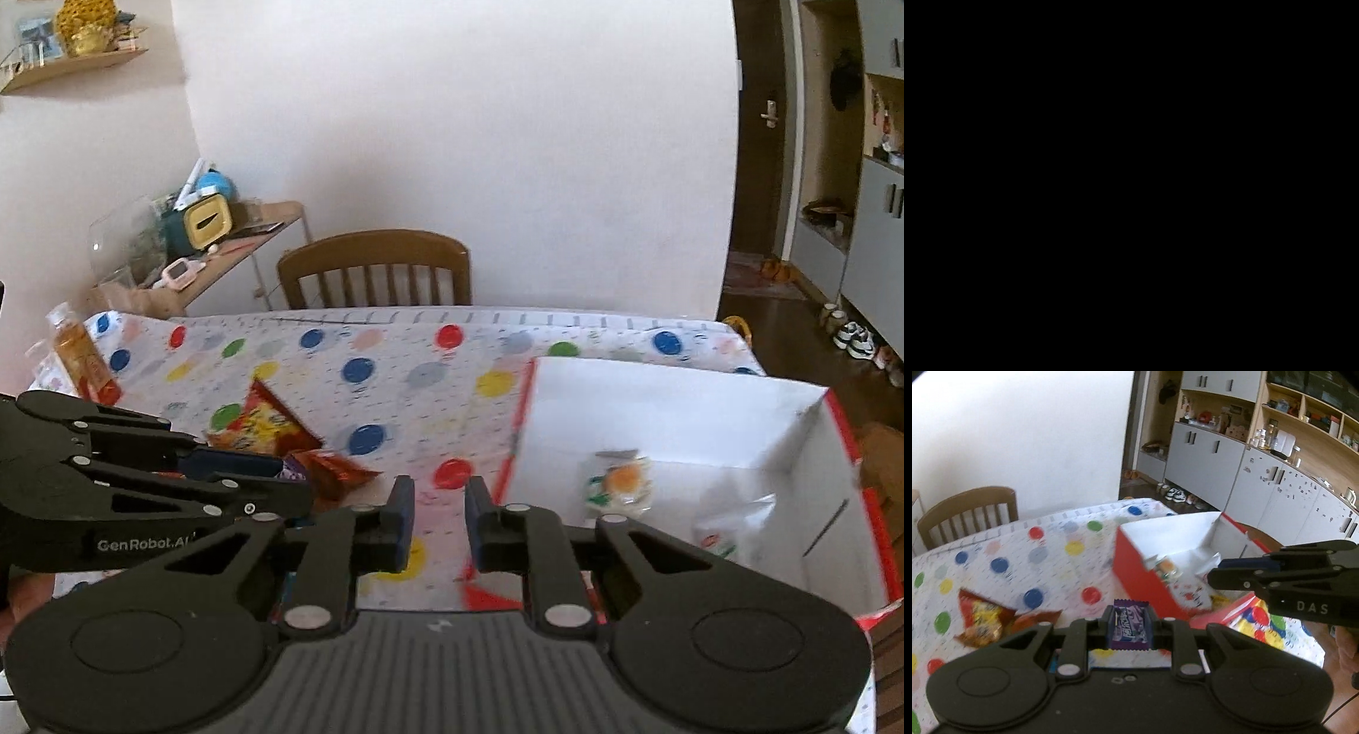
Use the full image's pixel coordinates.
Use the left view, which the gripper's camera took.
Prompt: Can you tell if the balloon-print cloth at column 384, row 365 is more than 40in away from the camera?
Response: no

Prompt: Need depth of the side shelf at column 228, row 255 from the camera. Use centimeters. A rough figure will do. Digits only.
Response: 100

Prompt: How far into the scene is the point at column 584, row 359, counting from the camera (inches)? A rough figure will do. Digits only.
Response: 14

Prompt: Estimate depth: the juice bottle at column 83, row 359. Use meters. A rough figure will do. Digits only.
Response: 0.50

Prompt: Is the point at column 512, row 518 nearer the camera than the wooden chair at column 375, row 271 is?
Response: yes

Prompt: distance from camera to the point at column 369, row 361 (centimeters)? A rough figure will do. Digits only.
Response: 57

